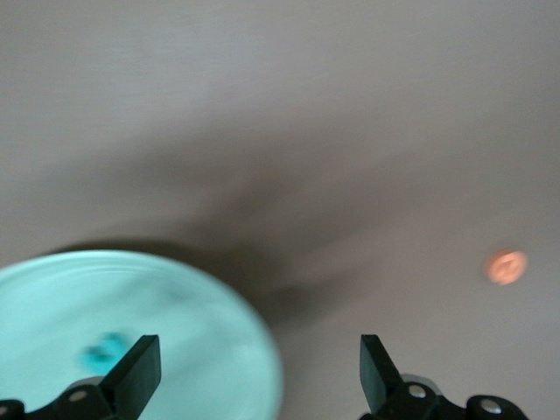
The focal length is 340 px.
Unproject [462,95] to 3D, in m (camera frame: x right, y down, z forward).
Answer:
(0.119, -0.078, 0.223)

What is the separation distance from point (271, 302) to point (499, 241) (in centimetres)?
18.4

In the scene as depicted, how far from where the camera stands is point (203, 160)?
196 mm

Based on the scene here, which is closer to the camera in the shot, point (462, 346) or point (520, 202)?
point (520, 202)

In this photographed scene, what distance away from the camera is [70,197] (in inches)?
7.27

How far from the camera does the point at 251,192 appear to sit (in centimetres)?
20.8

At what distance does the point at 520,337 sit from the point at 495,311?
0.043 metres

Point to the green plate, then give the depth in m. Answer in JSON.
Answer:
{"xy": [192, 315], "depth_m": 0.207}

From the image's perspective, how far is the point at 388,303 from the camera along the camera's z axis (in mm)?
253

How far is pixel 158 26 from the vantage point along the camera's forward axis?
0.174m

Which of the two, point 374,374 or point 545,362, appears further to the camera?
point 545,362

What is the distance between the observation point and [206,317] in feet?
0.684

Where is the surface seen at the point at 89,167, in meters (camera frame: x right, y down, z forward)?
(-0.105, -0.025, 0.183)

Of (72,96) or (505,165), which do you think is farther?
(505,165)

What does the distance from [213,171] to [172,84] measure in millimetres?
52

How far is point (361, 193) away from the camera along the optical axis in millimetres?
225

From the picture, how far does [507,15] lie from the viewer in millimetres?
216
